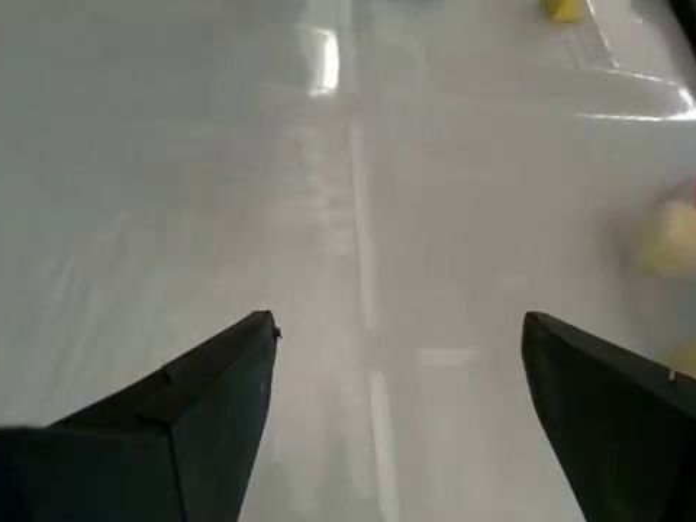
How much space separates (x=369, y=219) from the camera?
27.0cm

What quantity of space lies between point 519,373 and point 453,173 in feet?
0.417

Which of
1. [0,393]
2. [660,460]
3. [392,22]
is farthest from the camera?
[392,22]

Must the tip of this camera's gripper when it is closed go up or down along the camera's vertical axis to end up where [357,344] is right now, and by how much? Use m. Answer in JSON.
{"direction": "down", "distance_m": 0.023}

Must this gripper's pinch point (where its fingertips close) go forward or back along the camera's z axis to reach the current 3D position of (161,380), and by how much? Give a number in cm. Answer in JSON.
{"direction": "back", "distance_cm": 3.6}

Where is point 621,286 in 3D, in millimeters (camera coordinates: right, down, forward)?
(165, 15, 282)

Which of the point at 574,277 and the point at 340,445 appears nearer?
the point at 340,445

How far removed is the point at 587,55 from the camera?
37.7cm

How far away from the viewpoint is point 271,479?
8.00 inches

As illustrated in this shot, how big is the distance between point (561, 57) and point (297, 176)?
24.7 cm

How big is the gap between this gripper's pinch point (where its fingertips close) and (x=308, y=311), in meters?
0.134

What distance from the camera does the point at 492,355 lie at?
0.809 feet

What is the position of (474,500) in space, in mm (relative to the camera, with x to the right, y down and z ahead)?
(58, 110, 214)

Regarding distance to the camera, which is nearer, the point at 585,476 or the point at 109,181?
the point at 585,476

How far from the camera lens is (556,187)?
30.7cm

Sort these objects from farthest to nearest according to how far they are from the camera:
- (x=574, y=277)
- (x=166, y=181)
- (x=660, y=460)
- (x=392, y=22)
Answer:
(x=392, y=22) > (x=574, y=277) > (x=166, y=181) > (x=660, y=460)

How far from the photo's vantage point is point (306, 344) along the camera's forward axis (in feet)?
0.761

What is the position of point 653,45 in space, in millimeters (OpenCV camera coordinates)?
(262, -185, 399)

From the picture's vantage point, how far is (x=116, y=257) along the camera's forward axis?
0.766 ft

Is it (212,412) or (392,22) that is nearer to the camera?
(212,412)

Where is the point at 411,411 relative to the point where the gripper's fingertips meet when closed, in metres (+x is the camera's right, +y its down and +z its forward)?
(0.019, 0.054, 0.118)

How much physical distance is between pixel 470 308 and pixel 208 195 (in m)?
0.156

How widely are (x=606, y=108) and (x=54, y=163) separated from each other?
1.216 ft

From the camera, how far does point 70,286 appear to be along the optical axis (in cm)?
22.3

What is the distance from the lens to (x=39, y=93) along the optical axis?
10.54 inches

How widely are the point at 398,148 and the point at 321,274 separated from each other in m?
0.102

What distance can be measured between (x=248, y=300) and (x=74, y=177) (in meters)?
0.115
